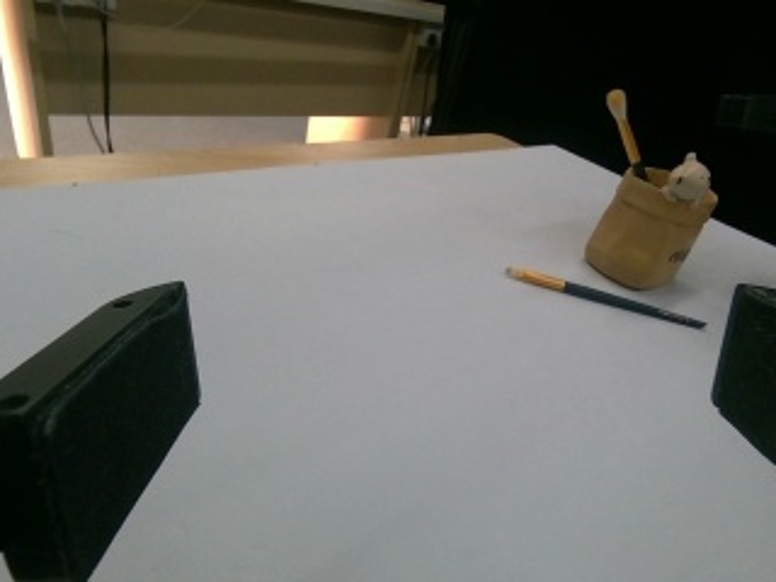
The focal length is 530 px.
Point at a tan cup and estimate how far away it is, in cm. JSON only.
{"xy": [648, 226], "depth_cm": 38.7}
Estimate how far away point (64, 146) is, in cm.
148.1
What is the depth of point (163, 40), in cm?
139.1
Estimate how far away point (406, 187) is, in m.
0.486
